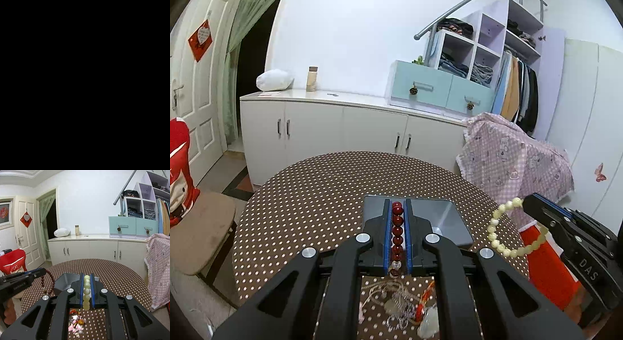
Looking through the camera, the spot at (63, 258) is about 130 cm away.
The camera's distance to the spot at (70, 189) comes out to 126 cm.
Between the spot at (124, 209) and the spot at (51, 263), the one that comes first in depth is the spot at (124, 209).
The distance from the spot at (44, 210) to the spot at (124, 209) is 199 cm.
The estimated depth of the spot at (34, 284) from the camera is 33 cm.
From the look of it, the spot at (37, 221) is 187 cm from the camera.
